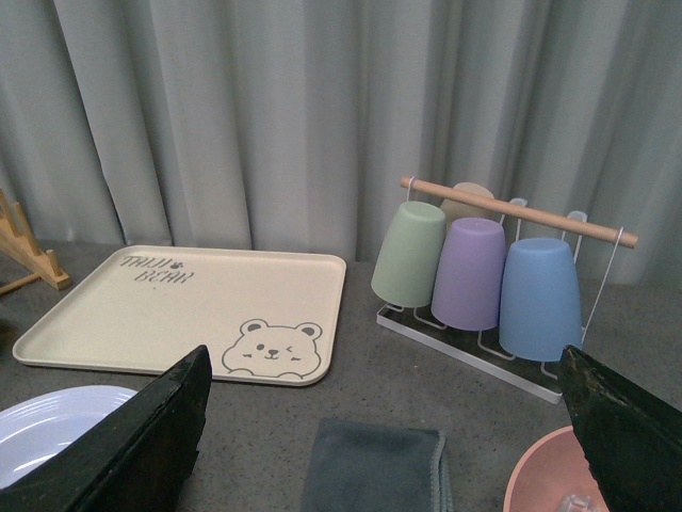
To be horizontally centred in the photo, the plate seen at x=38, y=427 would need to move right.
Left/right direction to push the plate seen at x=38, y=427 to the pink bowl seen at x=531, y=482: right.
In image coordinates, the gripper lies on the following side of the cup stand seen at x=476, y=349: left.
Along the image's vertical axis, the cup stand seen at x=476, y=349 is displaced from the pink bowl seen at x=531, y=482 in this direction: up.
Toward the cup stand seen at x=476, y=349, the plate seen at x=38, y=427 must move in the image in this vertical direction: up.
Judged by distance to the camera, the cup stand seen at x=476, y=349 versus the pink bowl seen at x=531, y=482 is farther.
